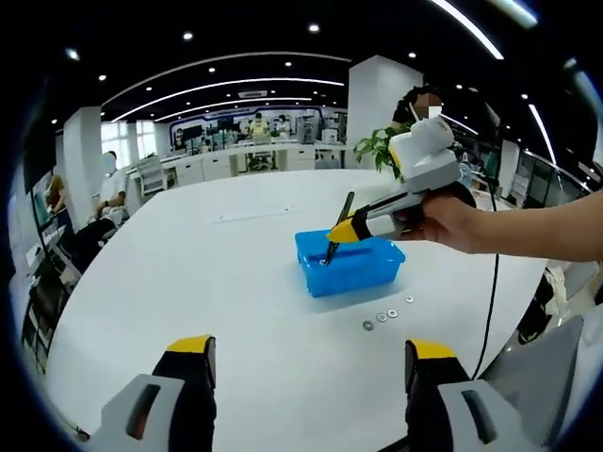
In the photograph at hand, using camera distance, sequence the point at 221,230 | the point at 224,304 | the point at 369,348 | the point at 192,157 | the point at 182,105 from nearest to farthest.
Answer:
the point at 369,348 → the point at 224,304 → the point at 221,230 → the point at 192,157 → the point at 182,105

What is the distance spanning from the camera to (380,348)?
0.727 feet

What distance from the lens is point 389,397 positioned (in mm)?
162

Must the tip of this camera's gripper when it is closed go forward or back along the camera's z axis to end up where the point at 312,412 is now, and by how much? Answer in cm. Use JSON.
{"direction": "forward", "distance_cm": 3.7}

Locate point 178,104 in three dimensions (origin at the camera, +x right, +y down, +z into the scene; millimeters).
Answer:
(-3287, -3394, 3182)

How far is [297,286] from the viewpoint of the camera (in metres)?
0.320

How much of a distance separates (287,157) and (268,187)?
1.801 m

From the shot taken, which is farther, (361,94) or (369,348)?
(361,94)

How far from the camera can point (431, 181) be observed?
164 millimetres

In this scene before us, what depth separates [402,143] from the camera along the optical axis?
6.62 inches

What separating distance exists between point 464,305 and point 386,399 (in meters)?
0.229

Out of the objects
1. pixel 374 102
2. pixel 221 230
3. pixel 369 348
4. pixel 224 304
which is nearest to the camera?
pixel 369 348

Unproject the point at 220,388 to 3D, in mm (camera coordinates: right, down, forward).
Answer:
(-106, 169, 167)

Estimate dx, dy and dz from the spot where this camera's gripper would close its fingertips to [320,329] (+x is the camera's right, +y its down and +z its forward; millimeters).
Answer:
(9, 59, 136)

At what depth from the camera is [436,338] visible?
22.3 centimetres

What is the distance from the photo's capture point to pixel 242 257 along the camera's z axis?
1.258ft

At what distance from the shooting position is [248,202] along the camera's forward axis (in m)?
0.638

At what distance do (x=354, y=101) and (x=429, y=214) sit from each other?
3.247 m

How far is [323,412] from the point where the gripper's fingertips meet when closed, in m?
0.128

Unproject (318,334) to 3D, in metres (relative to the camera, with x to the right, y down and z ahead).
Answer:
(0.009, 0.122, 0.244)

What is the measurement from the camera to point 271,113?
4322 mm

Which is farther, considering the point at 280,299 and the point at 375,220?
the point at 280,299

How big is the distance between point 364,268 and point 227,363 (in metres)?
0.232

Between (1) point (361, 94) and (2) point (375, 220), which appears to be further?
(1) point (361, 94)

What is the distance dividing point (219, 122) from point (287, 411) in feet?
16.548

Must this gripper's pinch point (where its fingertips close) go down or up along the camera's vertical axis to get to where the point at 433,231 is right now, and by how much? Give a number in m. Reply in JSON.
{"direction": "up", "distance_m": 0.073}

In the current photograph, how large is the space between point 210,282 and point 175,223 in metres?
0.336
